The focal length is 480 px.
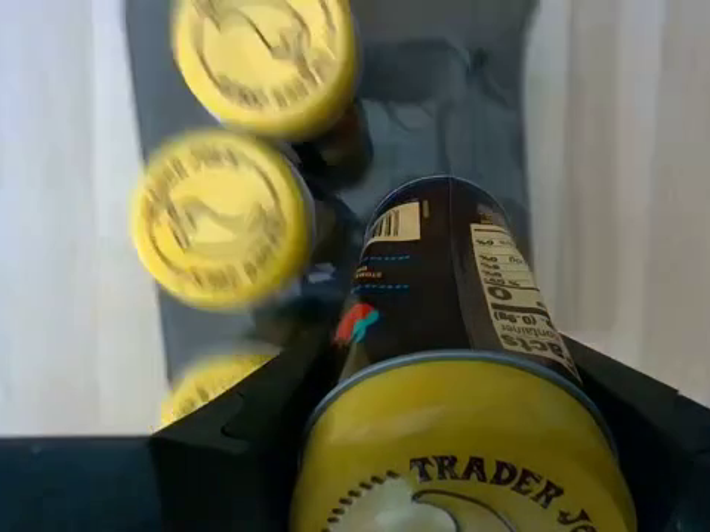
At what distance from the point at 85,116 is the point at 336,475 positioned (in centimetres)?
24.7

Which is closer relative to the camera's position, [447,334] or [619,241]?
[447,334]

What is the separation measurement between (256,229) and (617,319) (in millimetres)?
202

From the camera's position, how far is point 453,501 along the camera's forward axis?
59 mm

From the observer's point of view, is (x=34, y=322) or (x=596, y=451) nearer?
(x=596, y=451)

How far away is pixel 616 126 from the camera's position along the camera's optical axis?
0.773 ft

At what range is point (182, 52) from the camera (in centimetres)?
13.0

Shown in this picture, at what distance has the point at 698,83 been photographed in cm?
23.3

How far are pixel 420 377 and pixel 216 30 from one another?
0.113 meters

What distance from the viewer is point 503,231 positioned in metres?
0.116

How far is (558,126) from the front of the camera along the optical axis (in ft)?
0.776

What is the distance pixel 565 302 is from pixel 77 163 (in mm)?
259

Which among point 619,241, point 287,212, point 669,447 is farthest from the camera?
point 619,241

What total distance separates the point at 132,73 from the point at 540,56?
203 mm

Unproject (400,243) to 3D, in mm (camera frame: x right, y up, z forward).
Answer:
(10, 5, 106)

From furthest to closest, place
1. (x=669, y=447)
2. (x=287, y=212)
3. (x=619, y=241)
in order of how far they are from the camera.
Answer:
(x=619, y=241)
(x=287, y=212)
(x=669, y=447)

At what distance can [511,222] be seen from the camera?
24.0 cm

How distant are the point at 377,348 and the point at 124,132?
22.3 centimetres

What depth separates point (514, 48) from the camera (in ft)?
0.769

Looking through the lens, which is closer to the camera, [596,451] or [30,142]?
[596,451]

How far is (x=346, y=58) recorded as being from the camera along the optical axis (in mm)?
130

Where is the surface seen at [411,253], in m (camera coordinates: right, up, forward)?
(0.012, 0.003, 0.100)

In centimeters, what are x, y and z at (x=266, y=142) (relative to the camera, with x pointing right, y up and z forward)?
(-2.4, 3.4, 13.4)
